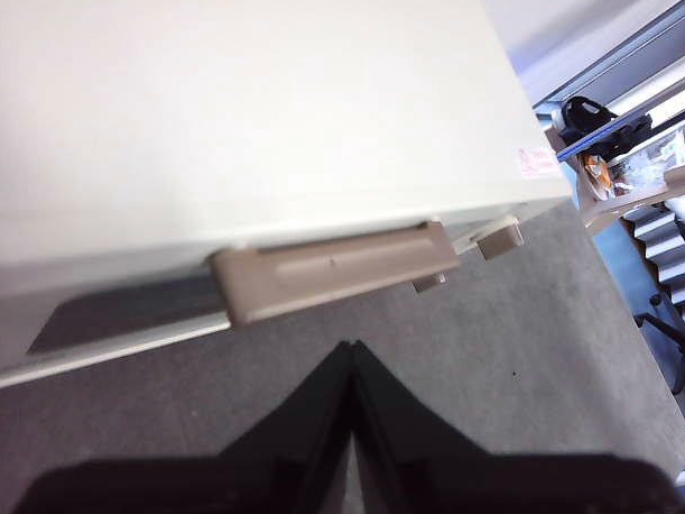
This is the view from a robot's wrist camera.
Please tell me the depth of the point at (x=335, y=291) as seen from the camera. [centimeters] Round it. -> 21
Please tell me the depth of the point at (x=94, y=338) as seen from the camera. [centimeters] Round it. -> 24
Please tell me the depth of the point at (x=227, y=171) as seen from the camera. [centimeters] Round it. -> 18
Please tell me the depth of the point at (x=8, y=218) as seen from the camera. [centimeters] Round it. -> 13
